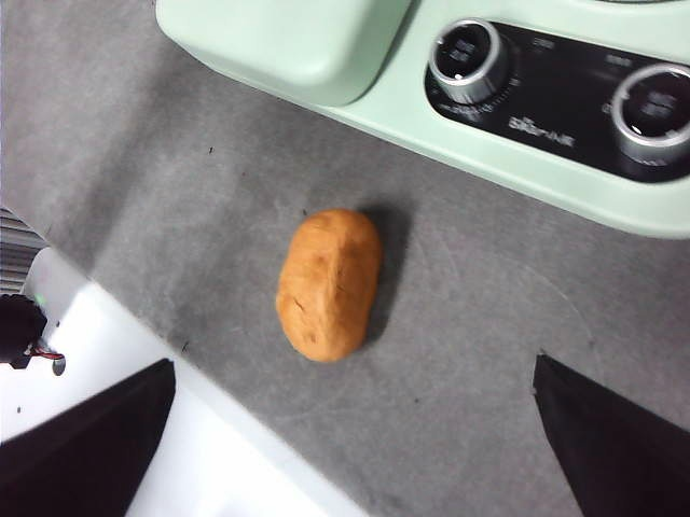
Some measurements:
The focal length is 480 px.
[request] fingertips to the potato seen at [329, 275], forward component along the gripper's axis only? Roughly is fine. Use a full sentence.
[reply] The forward distance from the fingertips along the gripper's axis to the potato seen at [329, 275] is 15 centimetres.
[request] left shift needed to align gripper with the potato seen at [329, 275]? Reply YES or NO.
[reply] YES
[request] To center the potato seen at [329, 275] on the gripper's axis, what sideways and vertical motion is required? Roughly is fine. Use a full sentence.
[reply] Aligning the claw with the potato seen at [329, 275] in the gripper's frame takes 1 centimetre to the left and 4 centimetres down.
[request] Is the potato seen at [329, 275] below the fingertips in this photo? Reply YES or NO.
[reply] NO.
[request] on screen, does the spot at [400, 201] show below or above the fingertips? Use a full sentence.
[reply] In the image, the spot at [400, 201] is above the fingertips.
